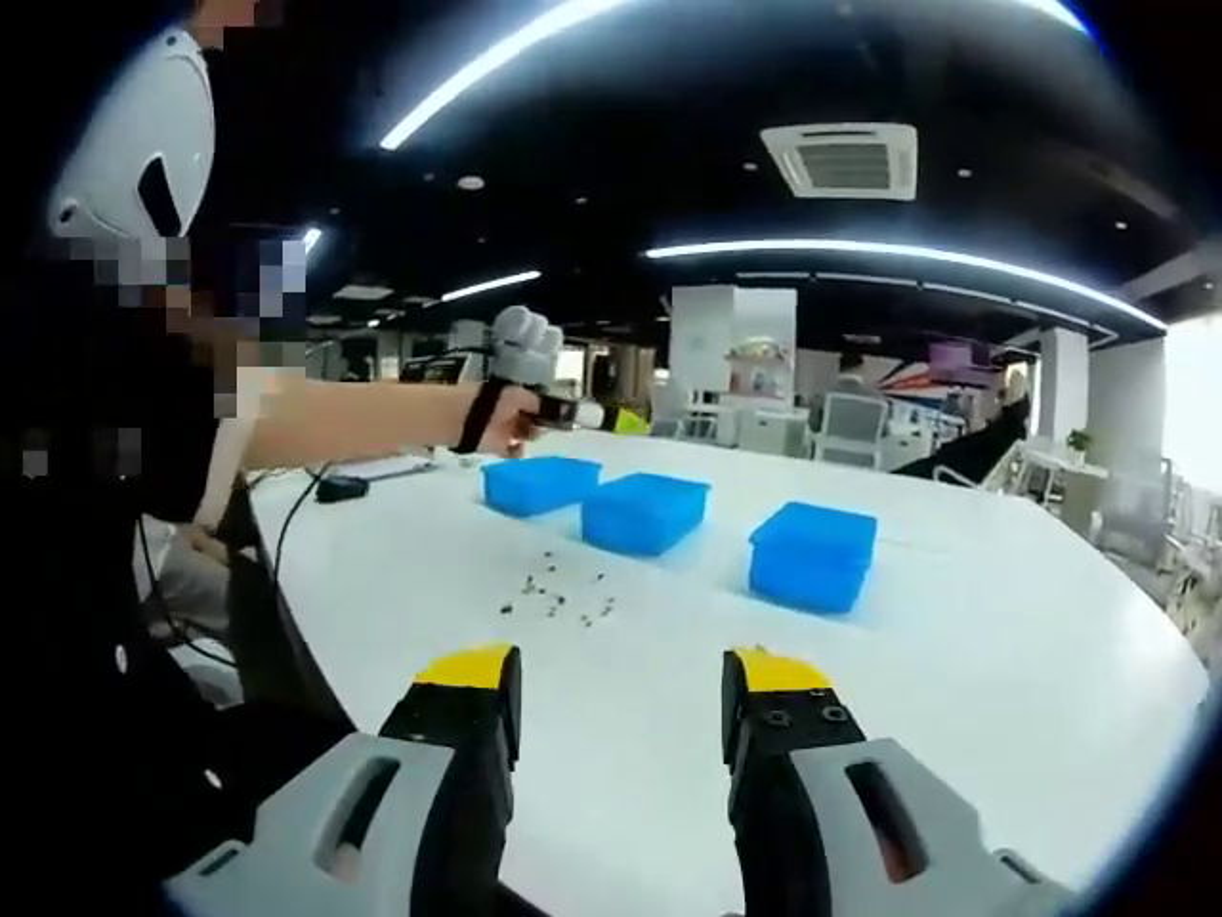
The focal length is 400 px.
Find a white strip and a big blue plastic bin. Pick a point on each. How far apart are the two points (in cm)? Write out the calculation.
White strip: pixel (749, 243), depth ≈ 337.7 cm
Big blue plastic bin: pixel (554, 488), depth ≈ 58.6 cm
Gap across the image ≈ 255.4 cm
Depth gap = 337.7 - 58.6 = 279.1 cm
Straight-line distance = √(gap across the image² + depth gap²) = √(255.4² + 279.1²) = 378.3 cm
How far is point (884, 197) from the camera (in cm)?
187.9
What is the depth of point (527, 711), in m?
0.206
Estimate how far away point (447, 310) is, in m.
4.581
